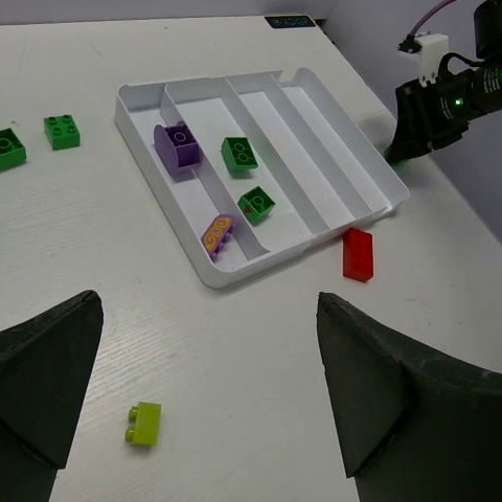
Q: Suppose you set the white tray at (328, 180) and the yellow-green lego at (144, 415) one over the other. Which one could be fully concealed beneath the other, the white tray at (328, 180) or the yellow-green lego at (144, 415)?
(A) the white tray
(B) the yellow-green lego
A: B
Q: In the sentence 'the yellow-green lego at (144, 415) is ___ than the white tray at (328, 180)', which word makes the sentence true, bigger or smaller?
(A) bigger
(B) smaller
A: B
